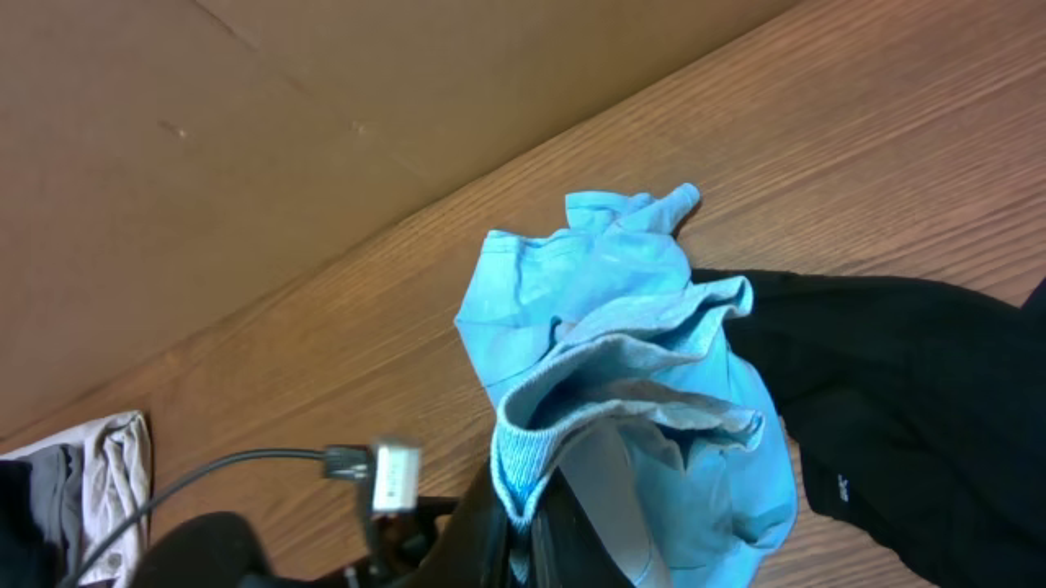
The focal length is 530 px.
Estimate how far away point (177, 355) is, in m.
0.727
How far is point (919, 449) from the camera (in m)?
0.348
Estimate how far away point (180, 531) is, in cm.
26.6
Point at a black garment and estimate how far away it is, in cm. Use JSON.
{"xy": [899, 360], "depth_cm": 37.2}
